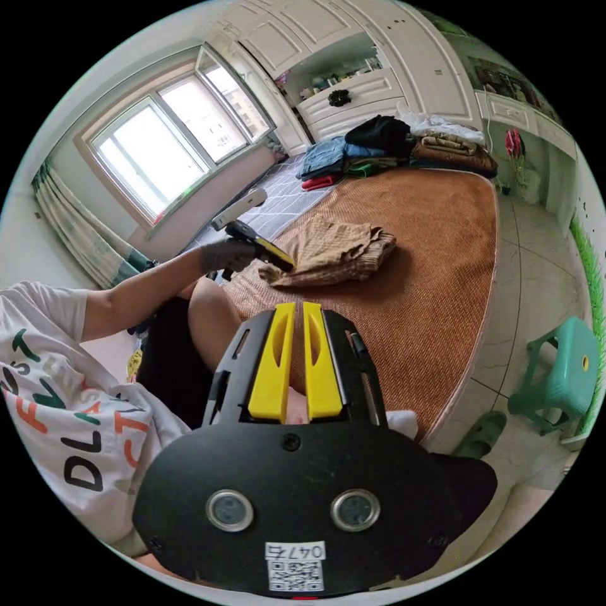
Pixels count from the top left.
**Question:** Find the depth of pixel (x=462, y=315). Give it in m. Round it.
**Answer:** 0.25

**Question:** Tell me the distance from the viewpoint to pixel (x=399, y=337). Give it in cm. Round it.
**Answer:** 29

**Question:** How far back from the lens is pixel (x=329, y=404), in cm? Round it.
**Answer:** 6

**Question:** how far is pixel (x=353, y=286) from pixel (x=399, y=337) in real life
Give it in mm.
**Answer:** 160

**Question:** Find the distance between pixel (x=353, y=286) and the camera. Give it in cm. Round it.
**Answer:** 40

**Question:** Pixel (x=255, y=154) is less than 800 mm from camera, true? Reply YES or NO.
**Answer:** NO

